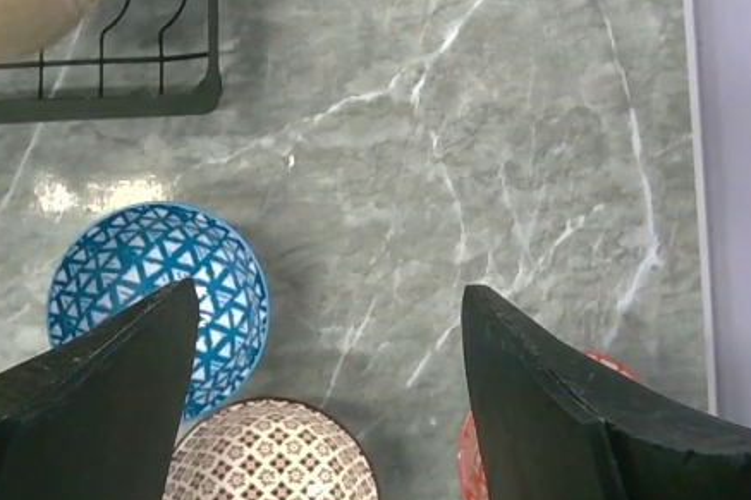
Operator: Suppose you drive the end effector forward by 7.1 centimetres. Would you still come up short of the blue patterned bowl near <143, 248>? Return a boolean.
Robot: true
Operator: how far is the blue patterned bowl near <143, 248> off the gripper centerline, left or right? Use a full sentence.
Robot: For the fingers to line up with the blue patterned bowl near <143, 248>, the hand should shift 11.7 centimetres left.
